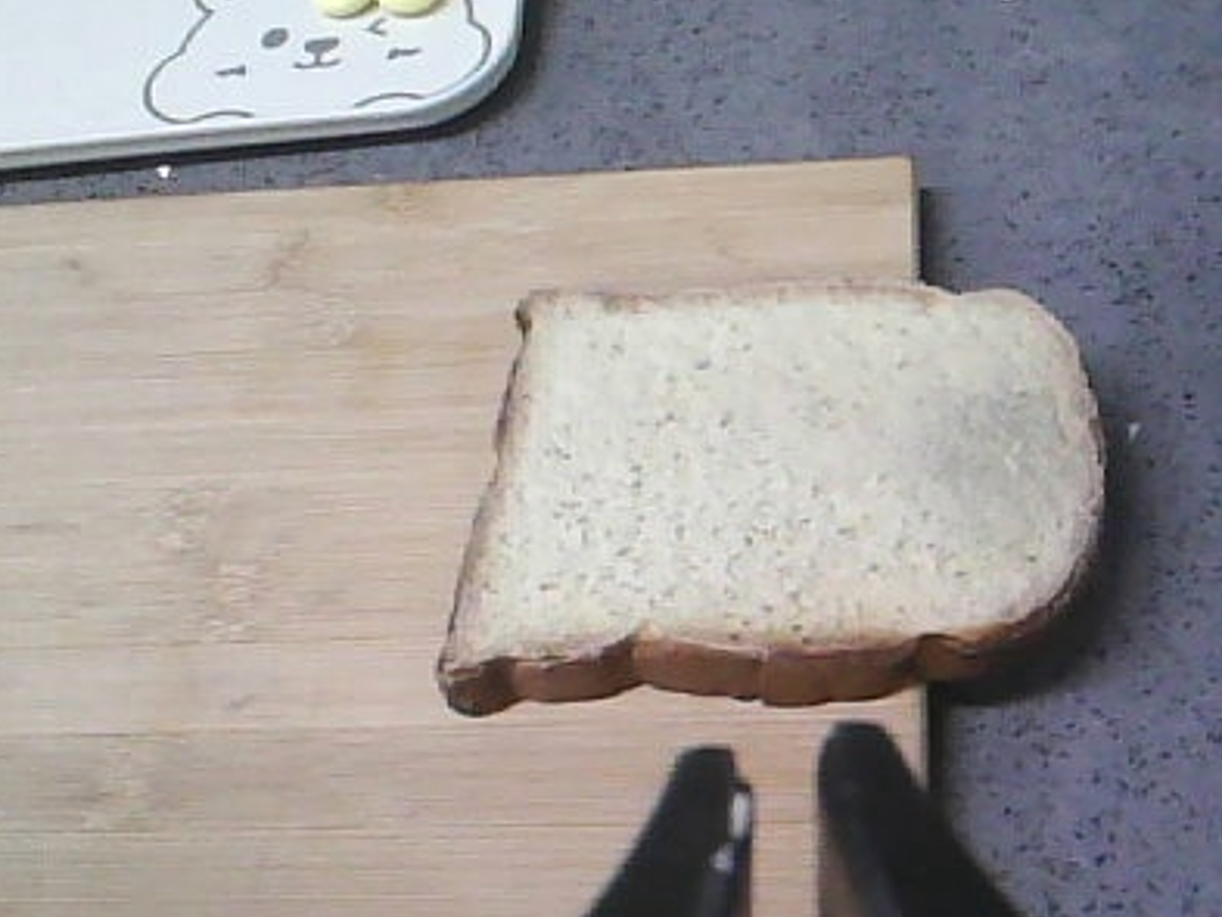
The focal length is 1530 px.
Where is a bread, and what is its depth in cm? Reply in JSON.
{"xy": [788, 492], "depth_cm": 33.5}
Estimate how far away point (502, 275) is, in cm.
41.2
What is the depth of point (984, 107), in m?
0.459
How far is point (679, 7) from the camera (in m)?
0.509
